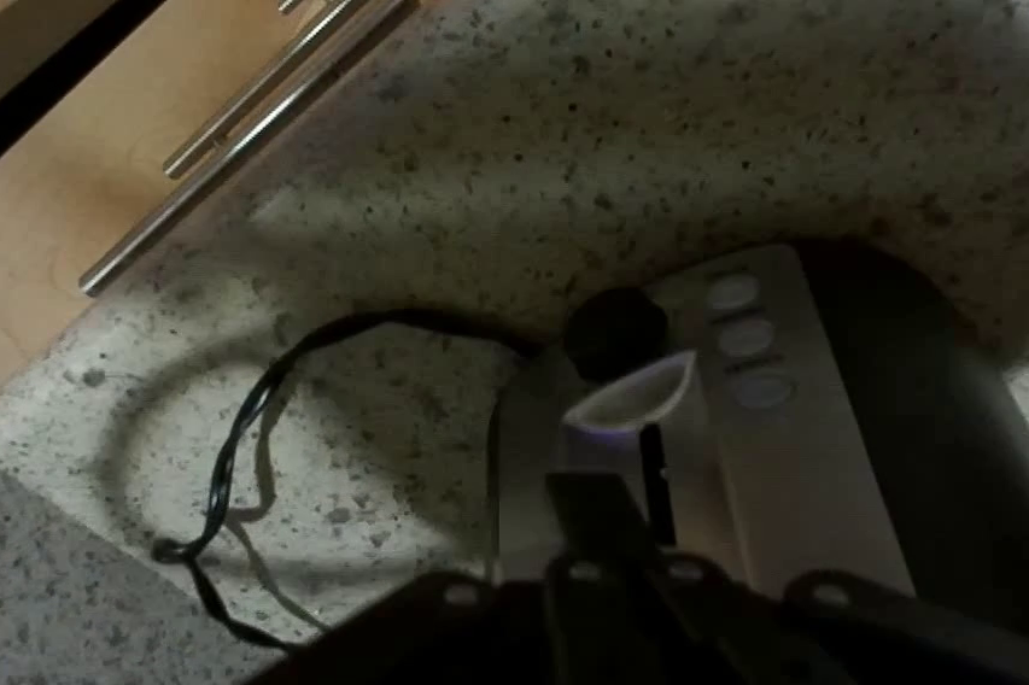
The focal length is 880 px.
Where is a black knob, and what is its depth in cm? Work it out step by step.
Pixel: (614, 329)
Endpoints: (567, 356), (662, 309)
Size in pixels = √((662 − 567)² + (356 − 309)²) = 106 px
Actual size ≈ 2.9 cm
Depth = focal length × actual size / size in pixels = 880 × 2.9 / 106 = 24.1 cm
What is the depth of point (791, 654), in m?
0.101
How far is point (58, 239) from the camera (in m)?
0.482
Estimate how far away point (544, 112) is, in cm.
25.2
